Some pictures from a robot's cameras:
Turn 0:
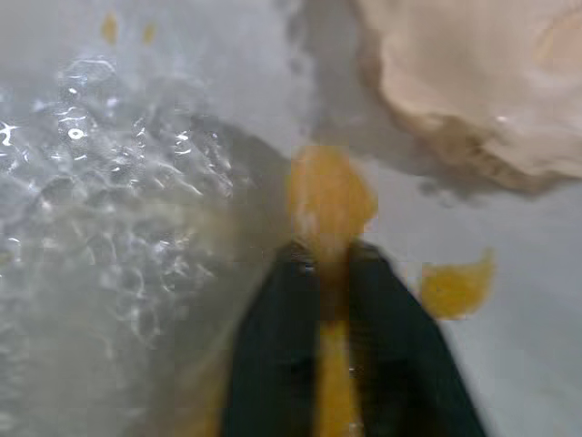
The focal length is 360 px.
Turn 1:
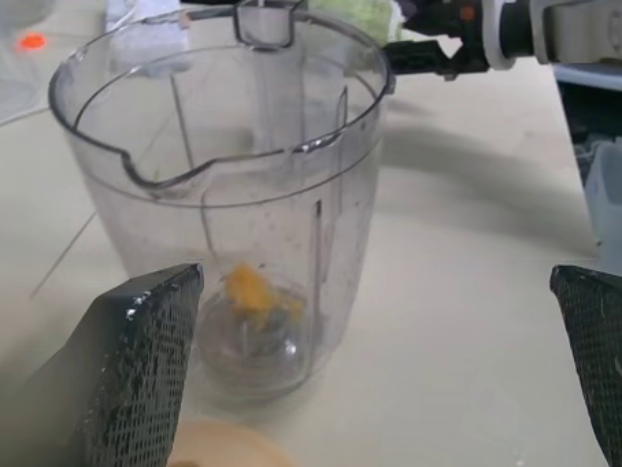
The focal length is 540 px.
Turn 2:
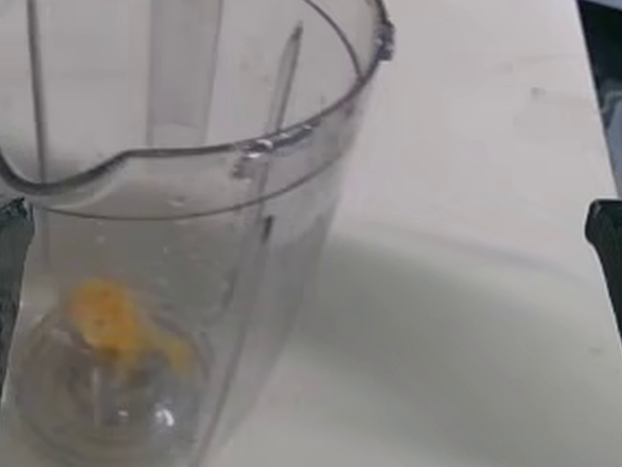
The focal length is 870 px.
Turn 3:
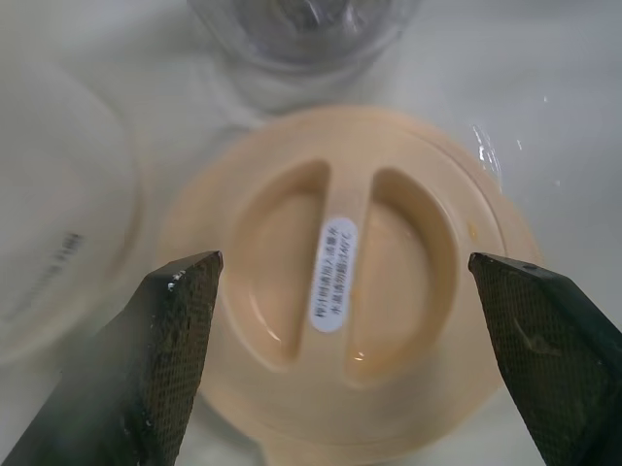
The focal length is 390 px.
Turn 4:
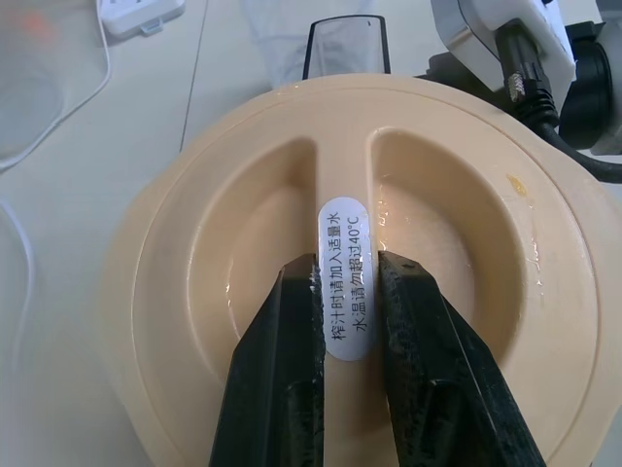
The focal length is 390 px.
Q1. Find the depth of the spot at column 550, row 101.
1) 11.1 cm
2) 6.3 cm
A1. 1

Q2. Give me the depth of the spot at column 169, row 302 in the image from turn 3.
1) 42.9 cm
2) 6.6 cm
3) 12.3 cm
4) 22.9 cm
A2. 2

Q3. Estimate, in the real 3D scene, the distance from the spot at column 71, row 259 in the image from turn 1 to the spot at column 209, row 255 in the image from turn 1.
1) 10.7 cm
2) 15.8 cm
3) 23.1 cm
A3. 3

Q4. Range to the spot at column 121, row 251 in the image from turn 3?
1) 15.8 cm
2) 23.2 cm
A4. 1

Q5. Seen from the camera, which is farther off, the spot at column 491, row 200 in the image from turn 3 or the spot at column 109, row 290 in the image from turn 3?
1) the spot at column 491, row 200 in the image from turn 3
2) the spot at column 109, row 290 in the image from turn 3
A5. 2

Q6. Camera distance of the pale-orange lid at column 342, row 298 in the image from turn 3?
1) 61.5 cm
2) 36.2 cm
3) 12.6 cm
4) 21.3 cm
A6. 3

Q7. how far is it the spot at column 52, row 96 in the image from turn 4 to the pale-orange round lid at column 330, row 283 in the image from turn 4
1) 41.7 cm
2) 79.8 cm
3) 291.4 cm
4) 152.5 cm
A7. 1

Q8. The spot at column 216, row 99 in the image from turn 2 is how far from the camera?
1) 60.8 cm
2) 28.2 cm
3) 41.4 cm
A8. 2

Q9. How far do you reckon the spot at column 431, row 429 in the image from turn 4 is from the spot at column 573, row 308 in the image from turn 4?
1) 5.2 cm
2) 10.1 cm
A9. 1

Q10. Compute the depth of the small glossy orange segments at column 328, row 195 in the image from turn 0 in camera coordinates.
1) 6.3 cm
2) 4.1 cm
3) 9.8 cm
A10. 3

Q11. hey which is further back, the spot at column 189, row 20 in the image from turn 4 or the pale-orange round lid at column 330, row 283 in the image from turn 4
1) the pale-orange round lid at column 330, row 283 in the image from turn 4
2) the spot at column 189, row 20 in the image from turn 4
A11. 2

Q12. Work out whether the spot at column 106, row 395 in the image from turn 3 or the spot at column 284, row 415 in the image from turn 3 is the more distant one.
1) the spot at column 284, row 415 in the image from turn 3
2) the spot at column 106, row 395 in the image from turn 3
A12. 1

